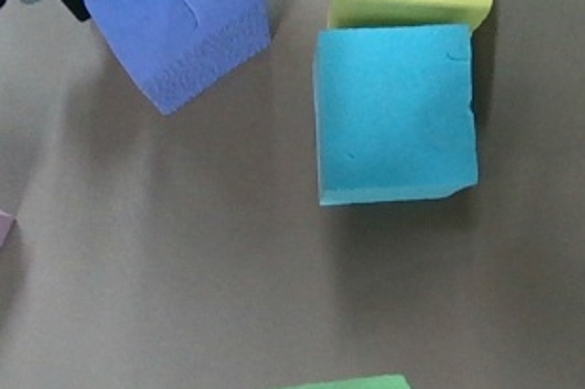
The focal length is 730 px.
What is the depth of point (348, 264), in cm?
33.3
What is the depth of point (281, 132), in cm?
33.2
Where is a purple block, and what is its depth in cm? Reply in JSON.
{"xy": [173, 2], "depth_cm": 26.9}
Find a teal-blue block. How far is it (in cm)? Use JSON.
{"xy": [392, 83], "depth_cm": 27.6}
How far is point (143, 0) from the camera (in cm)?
26.9
